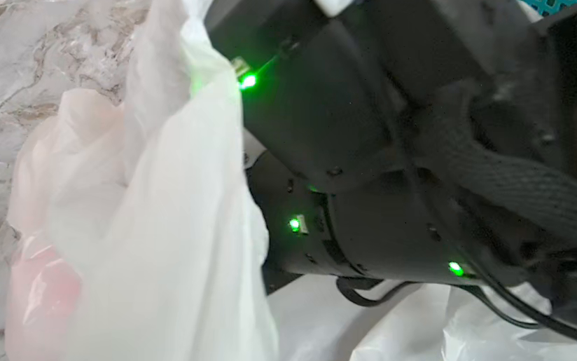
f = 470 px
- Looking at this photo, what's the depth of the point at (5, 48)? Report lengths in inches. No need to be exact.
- around 18 in
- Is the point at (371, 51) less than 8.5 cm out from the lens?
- no
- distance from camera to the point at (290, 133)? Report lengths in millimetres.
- around 122 mm
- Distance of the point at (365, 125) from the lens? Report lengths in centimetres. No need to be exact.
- around 12 cm
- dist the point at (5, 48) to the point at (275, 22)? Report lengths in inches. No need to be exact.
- around 18 in
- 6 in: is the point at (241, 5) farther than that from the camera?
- no
